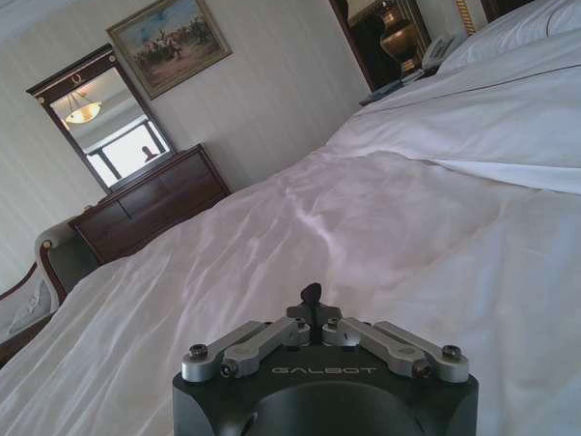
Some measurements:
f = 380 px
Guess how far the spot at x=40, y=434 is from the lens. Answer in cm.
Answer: Looks like 52.7 cm.
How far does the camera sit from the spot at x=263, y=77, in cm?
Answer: That's 331.3 cm.
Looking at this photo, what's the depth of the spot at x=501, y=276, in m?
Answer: About 0.321 m from the camera.
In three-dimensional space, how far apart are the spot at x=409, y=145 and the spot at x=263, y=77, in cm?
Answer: 283.5 cm or so.
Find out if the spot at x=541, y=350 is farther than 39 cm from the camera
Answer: no
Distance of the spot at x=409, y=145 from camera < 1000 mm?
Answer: yes
